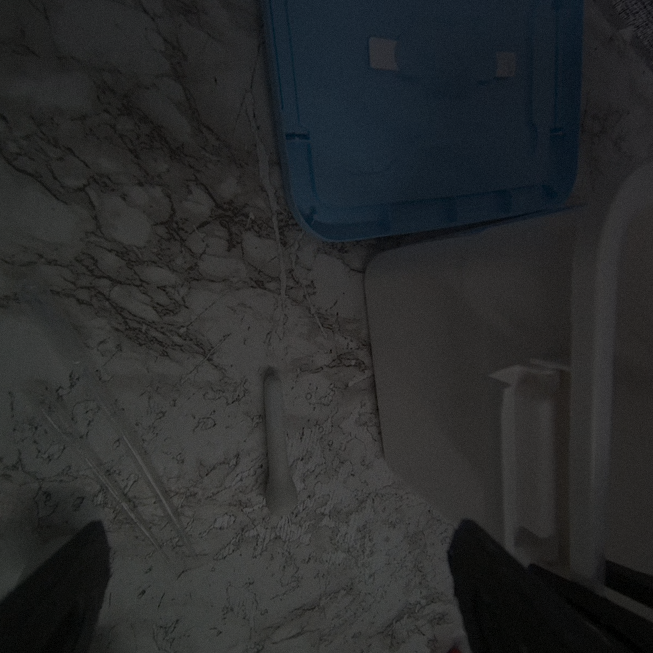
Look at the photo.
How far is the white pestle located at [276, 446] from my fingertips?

Approx. 7.0 in

